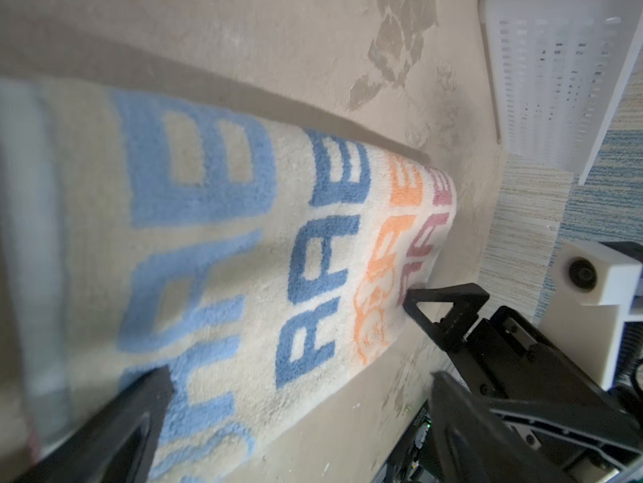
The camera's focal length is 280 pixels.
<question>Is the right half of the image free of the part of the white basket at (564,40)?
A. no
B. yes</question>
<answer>A</answer>
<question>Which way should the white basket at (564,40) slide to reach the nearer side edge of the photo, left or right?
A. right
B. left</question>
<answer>A</answer>
